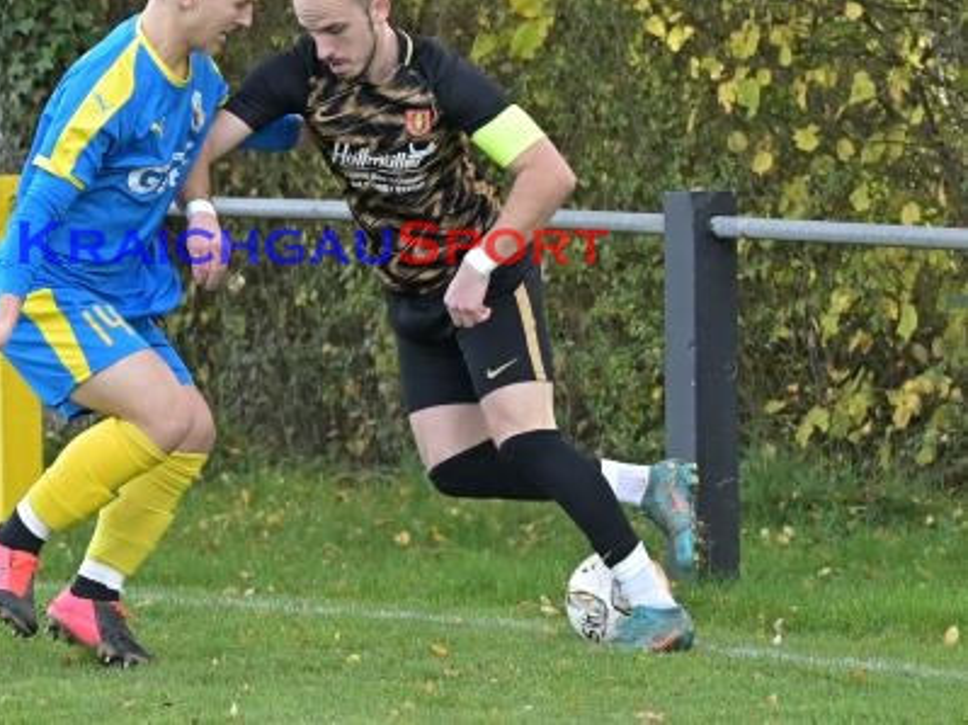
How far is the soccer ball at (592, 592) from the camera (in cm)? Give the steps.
Edges: (596, 554), (596, 642)
Actual span ≈ 23.7 cm
Span in pixels = 642 - 554 = 88 px
Focal length ≈ 6020 px
Distance = focal length × actual span / span in pixels = 6020 × 23.7 / 88 = 1621.3 cm
